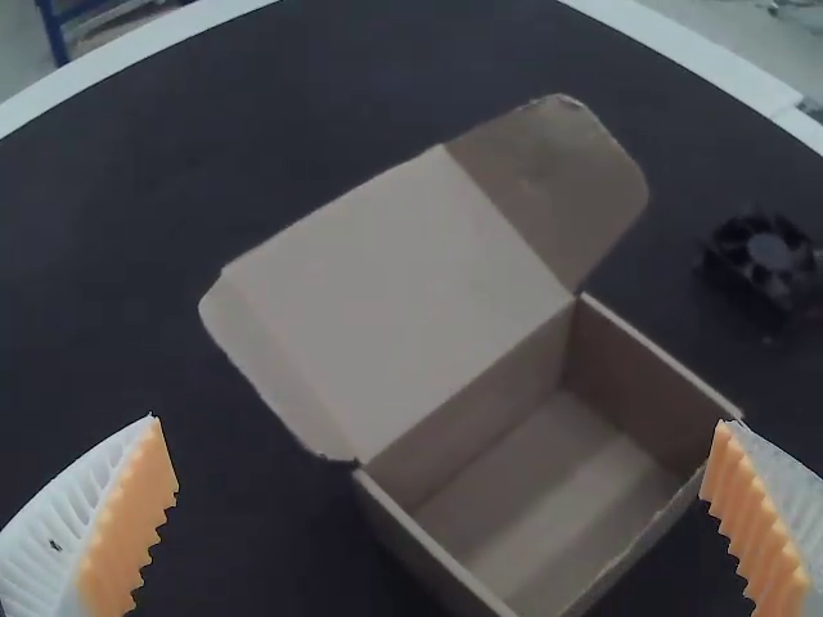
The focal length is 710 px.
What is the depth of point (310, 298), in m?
0.37
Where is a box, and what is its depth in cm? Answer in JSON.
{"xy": [413, 328], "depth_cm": 37.7}
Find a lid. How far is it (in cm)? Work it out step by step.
Pixel: (369, 311)
Endpoints: (370, 181), (504, 354)
Size in the image = √((504 − 370)² + (354 − 181)²) = 219 px
Actual size ≈ 12.4 cm
Distance from the camera = focal length × actual size ÷ size in the image = 710 × 12.4 ÷ 219 = 40.2 cm
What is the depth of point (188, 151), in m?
0.68
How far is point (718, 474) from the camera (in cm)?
12.9
